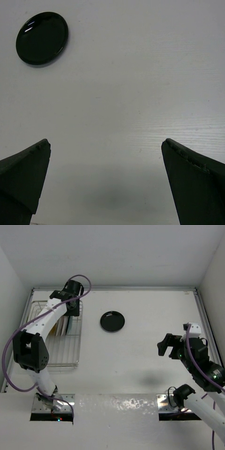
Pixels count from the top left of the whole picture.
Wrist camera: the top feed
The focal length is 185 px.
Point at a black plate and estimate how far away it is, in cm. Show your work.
Location: (42, 37)
Opposite edges: (21, 59), (63, 18)
Size in the image = sqrt((63 - 21)^2 + (59 - 18)^2) = 59 px
True size: about 14.7 cm
Distance = focal length * true size / size in the image = 185 * 14.7 / 59 = 46.1 cm
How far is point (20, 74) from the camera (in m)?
0.47
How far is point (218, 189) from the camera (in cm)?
7.3
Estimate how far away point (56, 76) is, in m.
0.45
